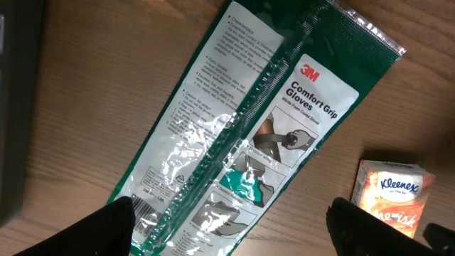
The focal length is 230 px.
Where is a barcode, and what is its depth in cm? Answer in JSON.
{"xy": [147, 215], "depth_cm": 22.5}
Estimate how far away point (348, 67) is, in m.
0.18
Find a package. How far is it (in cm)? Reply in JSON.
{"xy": [293, 57], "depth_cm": 17.9}
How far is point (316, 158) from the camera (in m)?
0.22
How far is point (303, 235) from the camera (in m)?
0.24
